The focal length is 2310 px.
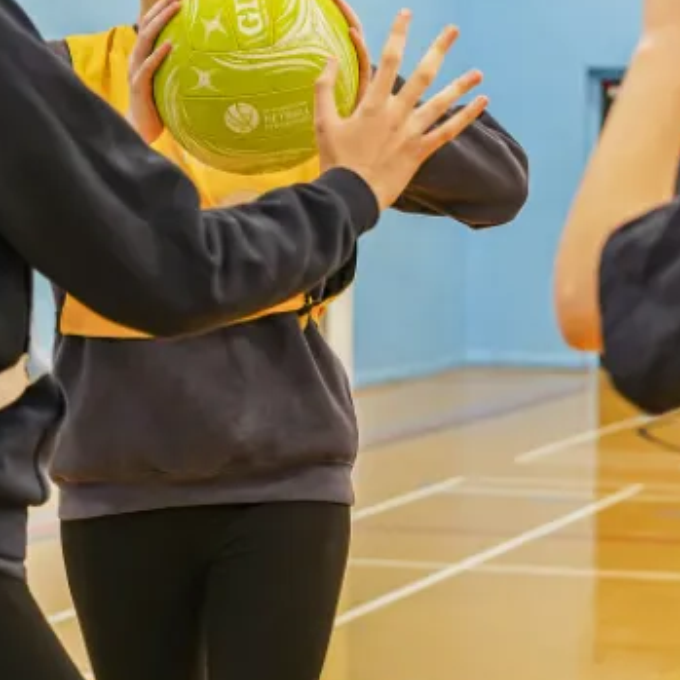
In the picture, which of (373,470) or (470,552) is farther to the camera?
(373,470)

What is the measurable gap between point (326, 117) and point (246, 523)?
78 centimetres

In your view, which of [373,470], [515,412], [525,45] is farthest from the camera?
[525,45]

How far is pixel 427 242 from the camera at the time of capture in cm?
1511

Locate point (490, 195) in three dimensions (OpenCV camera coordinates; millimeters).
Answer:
(198, -191, 3056)

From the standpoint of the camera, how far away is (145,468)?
116 inches

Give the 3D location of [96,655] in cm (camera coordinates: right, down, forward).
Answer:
(-31, 40, 298)

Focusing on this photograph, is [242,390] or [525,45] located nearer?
[242,390]

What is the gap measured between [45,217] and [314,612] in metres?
1.03

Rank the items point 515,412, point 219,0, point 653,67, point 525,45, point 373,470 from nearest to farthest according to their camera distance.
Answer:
point 653,67, point 219,0, point 373,470, point 515,412, point 525,45

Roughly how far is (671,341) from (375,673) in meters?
4.70

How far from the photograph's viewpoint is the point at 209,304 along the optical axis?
2.11 m

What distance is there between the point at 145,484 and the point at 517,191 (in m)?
0.64

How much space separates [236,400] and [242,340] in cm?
9

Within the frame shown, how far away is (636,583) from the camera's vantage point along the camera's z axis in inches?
293

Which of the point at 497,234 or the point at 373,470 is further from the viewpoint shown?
the point at 497,234

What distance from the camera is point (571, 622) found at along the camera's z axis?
6.83 metres

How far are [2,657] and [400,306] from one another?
1262 centimetres

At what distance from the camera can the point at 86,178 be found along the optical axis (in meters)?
2.02

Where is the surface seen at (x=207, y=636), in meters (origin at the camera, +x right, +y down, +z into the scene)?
(-0.17, 0.37, 2.93)

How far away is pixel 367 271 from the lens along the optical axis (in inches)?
553

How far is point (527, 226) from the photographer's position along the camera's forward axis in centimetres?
1617

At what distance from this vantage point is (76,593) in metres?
3.01
